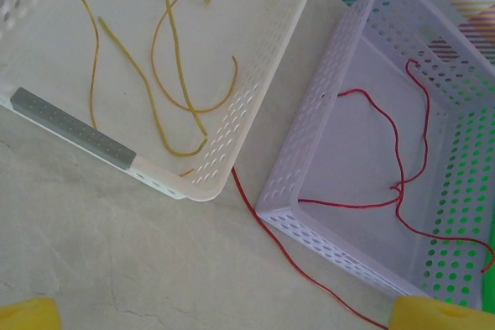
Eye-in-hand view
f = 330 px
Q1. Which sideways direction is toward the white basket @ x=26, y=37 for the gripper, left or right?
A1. left

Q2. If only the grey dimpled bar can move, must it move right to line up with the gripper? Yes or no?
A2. Yes.

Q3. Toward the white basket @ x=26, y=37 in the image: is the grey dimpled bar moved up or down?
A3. up

